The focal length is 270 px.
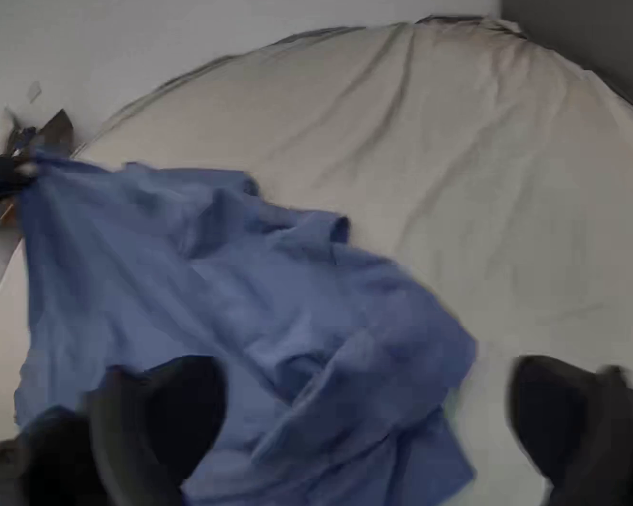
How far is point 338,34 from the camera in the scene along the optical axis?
68.0cm

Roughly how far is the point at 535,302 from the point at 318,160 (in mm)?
260

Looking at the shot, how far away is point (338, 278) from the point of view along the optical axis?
0.198m

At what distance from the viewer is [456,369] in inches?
5.53

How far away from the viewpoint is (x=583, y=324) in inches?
4.96

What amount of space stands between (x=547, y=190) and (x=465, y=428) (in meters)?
0.226

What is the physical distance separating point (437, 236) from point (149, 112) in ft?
3.172

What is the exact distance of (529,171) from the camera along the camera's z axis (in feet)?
0.688

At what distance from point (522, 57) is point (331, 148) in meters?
0.513

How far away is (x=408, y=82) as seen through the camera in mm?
369

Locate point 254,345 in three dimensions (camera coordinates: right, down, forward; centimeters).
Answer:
(-4.7, 6.8, 19.4)

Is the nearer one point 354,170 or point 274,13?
point 354,170

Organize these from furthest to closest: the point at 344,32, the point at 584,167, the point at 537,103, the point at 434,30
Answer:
the point at 344,32 → the point at 434,30 → the point at 537,103 → the point at 584,167

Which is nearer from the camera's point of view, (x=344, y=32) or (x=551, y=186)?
(x=551, y=186)

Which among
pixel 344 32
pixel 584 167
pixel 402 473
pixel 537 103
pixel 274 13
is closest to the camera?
pixel 402 473

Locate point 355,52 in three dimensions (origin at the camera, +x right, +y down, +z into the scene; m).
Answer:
(0.073, -0.465, 0.517)

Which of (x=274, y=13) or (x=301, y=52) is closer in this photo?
(x=301, y=52)

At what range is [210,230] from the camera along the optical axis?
258mm

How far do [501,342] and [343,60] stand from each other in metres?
0.601

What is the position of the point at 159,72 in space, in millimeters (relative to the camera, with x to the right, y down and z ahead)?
(-771, -797, 956)

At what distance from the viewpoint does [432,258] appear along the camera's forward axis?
0.195 metres

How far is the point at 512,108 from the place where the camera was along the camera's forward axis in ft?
0.889

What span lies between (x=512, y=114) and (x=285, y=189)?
0.313m
